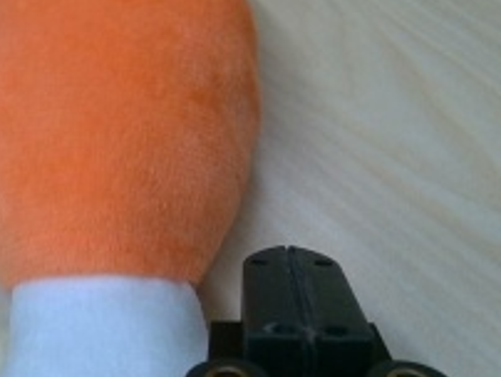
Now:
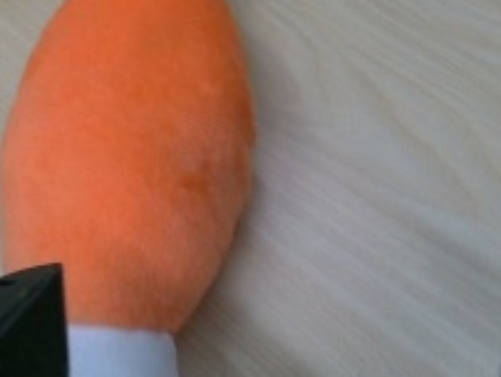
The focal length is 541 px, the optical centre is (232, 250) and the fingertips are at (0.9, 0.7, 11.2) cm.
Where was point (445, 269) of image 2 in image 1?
[473, 271]
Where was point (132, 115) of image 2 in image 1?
[123, 18]
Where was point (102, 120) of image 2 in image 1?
[86, 26]
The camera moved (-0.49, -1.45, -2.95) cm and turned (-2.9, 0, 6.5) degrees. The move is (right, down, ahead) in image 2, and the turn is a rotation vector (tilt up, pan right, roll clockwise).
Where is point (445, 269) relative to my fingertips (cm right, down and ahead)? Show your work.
In image 1: (473, 271)
Lens distortion: small
Corrected for the turn = (473, 271) rotated by (2.9, 0, -6.5) degrees = (472, 216)
Parallax in y = 216 − 269 = -53 px
Pixels from centre = 216 − 250 = -34 px
Depth = (focal length × move down − pixels from centre × move ahead) ÷ parallax = (541 × (-1.45) − (-34) × (-2.95)) ÷ (-53) = (-784.45 − 100.3) ÷ (-53) = -884.75 ÷ (-53) = 16.7 cm
Right of the camera = (x − centre x) × depth ÷ focal length = (445 − 232) × 16.7 ÷ 541 = 6.6 cm
Down from the camera = (y − centre y) × depth ÷ focal length = (269 − 250) × 16.7 ÷ 541 = 0.6 cm
From the fingertips = (right, down, depth) − fingertips = (6.6, 0.6, 16.7) − (0.9, 0.7, 11.2) = (5.7, -0.1, 5.5) cm
Would the fingertips close on that exact spot? no
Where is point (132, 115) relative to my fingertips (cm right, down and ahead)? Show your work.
In image 1: (123, 18)
Lens distortion: small
Corrected for the turn = (123, 18) rotated by (2.9, 0, -6.5) degrees = (93, -1)
Parallax in y = -1 − 115 = -116 px
Pixels from centre = -1 − 250 = -251 px
Depth = (focal length × move down − pixels from centre × move ahead) ÷ parallax = (541 × (-1.45) − (-251) × (-2.95)) ÷ (-116) = (-784.45 − 740.45) ÷ (-116) = -1524.9 ÷ (-116) = 13.1 cm
Right of the camera = (x − centre x) × depth ÷ focal length = (132 − 232) × 13.1 ÷ 541 = -2.4 cm
Down from the camera = (y − centre y) × depth ÷ focal length = (115 − 250) × 13.1 ÷ 541 = -3.3 cm
From the fingertips = (right, down, depth) − fingertips = (-2.4, -3.3, 13.1) − (0.9, 0.7, 11.2) = (-3.3, -4.0, 1.9) cm
Would the fingertips close on that exact spot? no
